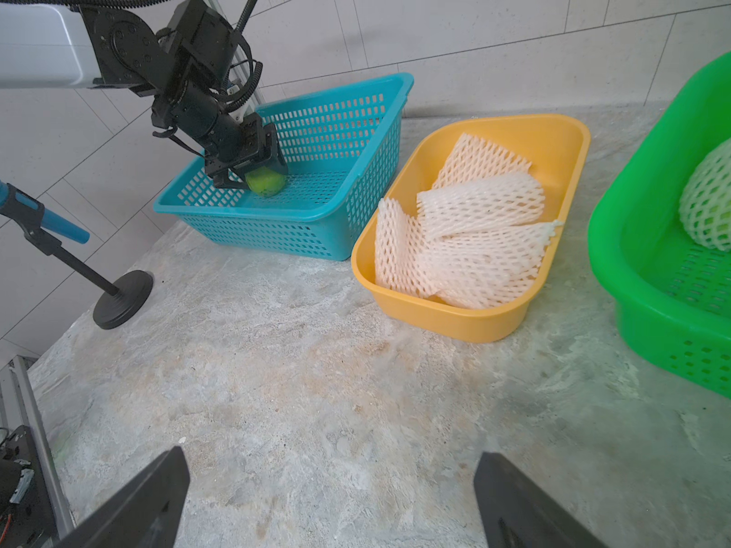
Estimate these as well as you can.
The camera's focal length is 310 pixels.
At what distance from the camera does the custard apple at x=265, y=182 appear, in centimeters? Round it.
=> 51 centimeters.
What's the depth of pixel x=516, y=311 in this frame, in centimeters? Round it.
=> 24 centimeters.
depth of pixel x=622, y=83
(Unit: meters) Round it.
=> 0.44 meters.
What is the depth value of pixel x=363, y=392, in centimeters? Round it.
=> 29 centimeters.
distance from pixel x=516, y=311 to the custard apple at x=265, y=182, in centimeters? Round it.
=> 43 centimeters.
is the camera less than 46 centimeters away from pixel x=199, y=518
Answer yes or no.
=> Yes.
